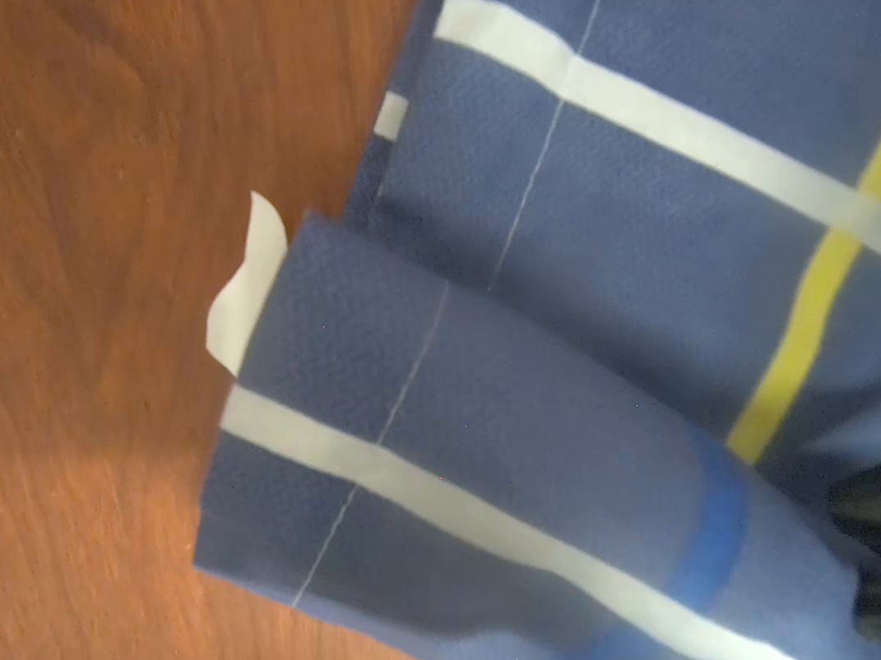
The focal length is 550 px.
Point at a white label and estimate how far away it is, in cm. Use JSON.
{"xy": [247, 283], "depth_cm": 13.4}
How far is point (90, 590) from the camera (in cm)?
15.7
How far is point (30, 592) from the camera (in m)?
0.16
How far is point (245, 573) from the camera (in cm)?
13.8
